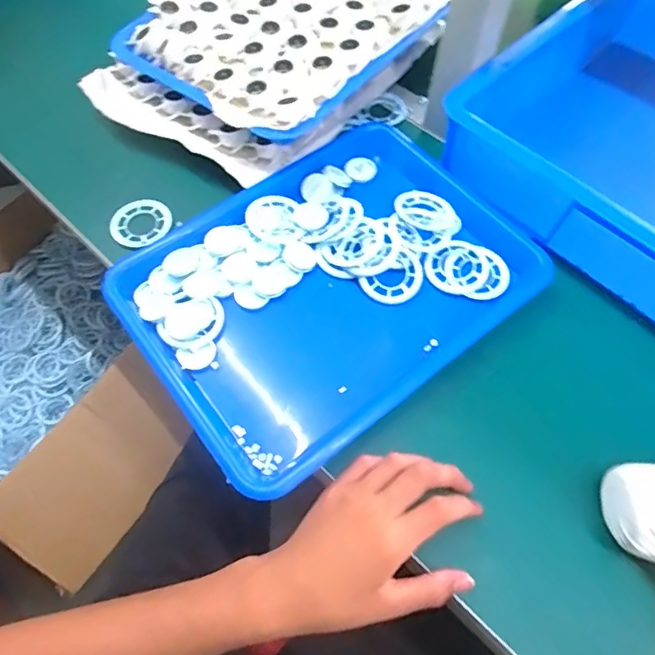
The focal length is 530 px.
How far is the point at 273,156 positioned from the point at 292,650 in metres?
0.486

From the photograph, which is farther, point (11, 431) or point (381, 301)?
point (11, 431)

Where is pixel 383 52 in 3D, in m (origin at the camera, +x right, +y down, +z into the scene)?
(0.059, -0.287, 0.549)

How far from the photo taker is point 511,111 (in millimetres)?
566

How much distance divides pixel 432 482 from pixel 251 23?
0.489m

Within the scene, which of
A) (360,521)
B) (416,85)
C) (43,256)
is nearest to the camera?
(360,521)

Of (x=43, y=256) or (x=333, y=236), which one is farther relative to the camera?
(x=43, y=256)

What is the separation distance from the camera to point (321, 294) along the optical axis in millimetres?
487

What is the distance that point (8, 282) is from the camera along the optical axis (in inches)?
38.94

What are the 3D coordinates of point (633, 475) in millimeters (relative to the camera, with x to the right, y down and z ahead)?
(213, 102, 377)

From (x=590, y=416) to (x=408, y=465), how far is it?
170 mm

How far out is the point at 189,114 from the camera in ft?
1.792

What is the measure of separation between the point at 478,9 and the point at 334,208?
0.697 ft

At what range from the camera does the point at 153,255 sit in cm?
48.5

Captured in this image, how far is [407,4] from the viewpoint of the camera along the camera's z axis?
571 millimetres

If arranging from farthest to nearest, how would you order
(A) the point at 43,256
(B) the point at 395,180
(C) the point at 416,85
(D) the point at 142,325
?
(A) the point at 43,256 → (C) the point at 416,85 → (B) the point at 395,180 → (D) the point at 142,325

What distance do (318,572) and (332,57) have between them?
1.532 ft

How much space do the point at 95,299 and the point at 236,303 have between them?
61.9 cm

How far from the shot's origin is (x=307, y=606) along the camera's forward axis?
35.6cm

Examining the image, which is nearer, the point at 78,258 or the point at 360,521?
the point at 360,521

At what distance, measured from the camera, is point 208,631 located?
35.7 cm

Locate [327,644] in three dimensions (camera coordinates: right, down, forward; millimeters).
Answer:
(0, 306, 527)

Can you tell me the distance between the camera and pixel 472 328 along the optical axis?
0.450 m
